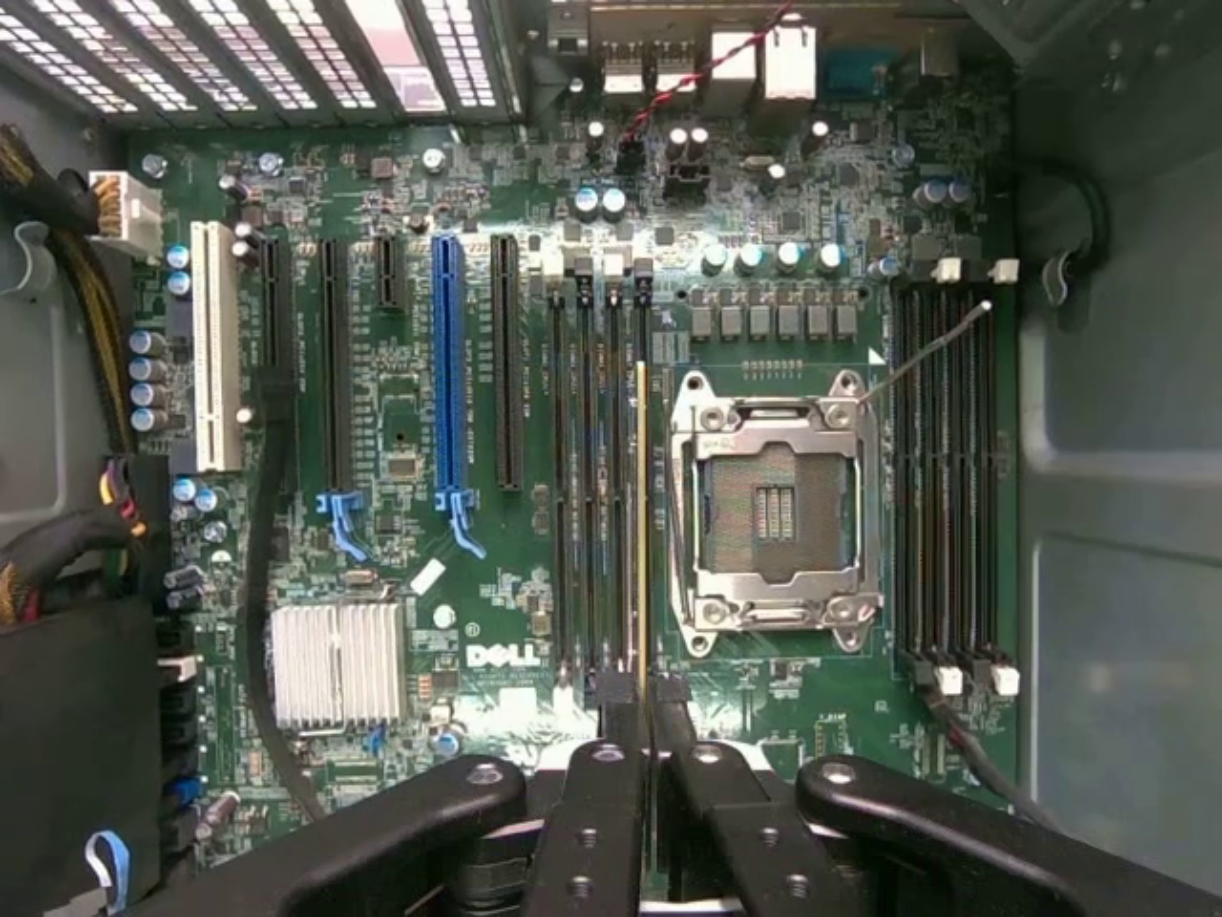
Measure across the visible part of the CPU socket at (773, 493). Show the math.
True span ≈ 8.3 cm
Edges: (772, 399), (775, 630)
Apparent span = √((775 - 772)² + (630 - 399)²) = 231 px
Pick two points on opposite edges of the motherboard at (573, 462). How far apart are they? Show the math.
True span ≈ 30.4 cm
Edges: (175, 495), (1014, 426)
Apparent span = √((1014 - 175)² + (495 - 426)²) = 842 px
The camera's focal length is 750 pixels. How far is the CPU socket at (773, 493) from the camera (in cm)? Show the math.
Distance = focal length × true span / apparent span = 750 × 8.3 / 231 = 26.9 cm
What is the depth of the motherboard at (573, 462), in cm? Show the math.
Distance = focal length × true span / apparent span = 750 × 30.4 / 842 = 27.1 cm
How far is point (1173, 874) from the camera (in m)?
0.211
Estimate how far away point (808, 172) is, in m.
0.273
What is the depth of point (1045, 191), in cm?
25.9
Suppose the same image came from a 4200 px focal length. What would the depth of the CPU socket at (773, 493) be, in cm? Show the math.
Distance = focal length × true span / apparent span = 4200 × 8.3 / 231 = 150.9 cm
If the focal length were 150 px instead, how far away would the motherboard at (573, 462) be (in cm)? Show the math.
Distance = focal length × true span / apparent span = 150 × 30.4 / 842 = 5.4 cm
